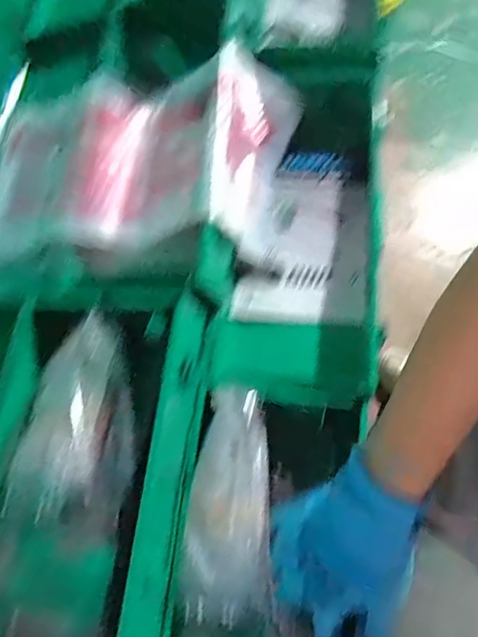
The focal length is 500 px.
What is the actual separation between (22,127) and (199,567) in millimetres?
503

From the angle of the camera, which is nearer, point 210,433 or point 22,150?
point 210,433

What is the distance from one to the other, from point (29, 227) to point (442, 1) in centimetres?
152.4

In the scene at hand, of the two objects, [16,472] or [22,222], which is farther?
[22,222]

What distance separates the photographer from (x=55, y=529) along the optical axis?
15.44 inches

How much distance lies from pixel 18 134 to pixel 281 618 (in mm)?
558

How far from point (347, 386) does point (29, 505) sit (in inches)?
10.55

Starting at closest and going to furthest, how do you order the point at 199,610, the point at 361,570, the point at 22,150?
the point at 361,570 < the point at 199,610 < the point at 22,150

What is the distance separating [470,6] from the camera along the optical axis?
1.478 m

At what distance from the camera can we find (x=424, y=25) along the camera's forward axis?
4.878ft

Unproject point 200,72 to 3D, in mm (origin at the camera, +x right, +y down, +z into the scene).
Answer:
(-38, -254, 517)

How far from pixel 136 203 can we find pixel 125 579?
0.330 meters

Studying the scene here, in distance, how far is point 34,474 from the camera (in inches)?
16.26

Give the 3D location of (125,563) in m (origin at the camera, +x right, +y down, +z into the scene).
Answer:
(-0.085, 0.186, 0.398)

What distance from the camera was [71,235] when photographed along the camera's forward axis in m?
0.512

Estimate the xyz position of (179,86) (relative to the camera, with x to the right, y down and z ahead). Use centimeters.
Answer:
(-6.0, -23.8, 51.7)

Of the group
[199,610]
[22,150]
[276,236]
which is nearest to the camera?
[199,610]

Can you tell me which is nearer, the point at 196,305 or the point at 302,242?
the point at 196,305

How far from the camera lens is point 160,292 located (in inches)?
17.16

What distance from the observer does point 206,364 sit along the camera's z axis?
447mm

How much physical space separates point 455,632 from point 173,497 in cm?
52.5

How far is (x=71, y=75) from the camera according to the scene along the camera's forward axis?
581mm

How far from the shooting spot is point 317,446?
17.40 inches
